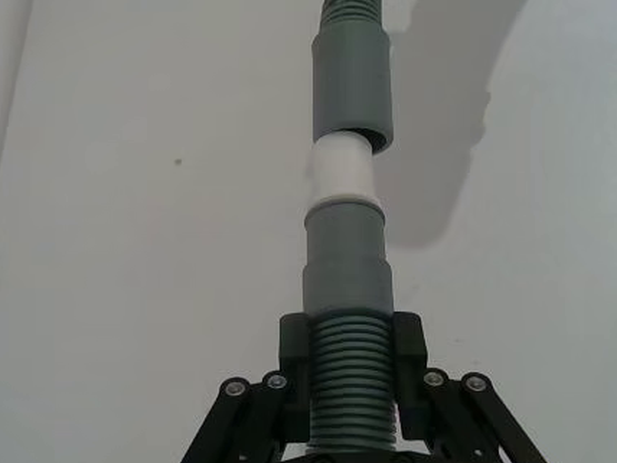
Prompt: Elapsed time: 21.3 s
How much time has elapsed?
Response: The elapsed time is 21.3 s.

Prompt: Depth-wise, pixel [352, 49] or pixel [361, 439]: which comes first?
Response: Pixel [361, 439].

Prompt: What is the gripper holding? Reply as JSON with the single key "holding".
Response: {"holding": "grey ribbed hose"}

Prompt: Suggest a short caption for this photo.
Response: Gripper lining up grey hose ends

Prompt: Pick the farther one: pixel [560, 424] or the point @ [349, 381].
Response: Pixel [560, 424].

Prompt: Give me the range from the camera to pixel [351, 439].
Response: Roughly 5.3 in.

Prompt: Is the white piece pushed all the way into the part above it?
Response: No, much of the white piece is still exposed.

